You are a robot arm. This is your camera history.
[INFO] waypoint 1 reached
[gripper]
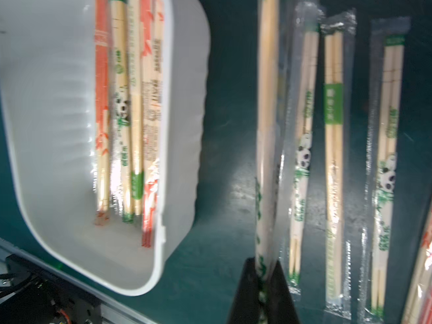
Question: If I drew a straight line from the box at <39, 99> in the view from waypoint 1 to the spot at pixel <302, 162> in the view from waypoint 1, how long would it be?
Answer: About 238 millimeters

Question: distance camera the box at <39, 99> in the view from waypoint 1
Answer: About 226 millimeters

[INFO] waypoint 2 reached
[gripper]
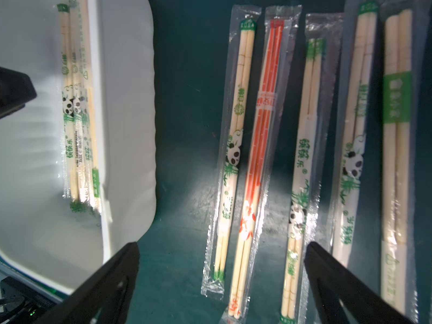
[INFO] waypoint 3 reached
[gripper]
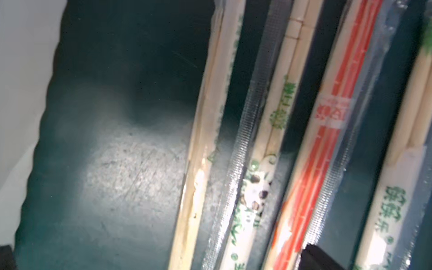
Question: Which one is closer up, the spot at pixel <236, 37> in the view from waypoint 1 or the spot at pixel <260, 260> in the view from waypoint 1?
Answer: The spot at pixel <260, 260> in the view from waypoint 1

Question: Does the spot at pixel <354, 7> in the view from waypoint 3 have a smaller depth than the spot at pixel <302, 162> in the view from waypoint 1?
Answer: Yes

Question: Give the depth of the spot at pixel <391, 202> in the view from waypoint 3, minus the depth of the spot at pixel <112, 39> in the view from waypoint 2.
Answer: 36 millimeters

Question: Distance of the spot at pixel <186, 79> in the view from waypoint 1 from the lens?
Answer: About 156 millimeters

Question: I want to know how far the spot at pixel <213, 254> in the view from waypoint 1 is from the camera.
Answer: About 234 millimeters

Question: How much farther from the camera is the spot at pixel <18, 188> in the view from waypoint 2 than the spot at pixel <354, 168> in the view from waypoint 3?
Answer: 44 millimeters

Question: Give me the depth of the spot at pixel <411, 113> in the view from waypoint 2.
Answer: About 108 millimeters

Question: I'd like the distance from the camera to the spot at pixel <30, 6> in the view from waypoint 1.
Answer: About 200 millimeters

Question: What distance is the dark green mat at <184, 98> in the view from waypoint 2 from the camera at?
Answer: About 154 millimeters

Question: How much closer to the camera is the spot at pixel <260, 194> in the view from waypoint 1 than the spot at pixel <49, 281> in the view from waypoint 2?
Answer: 75 millimeters

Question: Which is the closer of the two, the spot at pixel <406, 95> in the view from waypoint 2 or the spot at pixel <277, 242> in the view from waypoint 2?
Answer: The spot at pixel <406, 95> in the view from waypoint 2

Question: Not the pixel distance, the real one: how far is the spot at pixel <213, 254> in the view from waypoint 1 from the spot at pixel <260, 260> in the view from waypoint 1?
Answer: About 168 millimeters

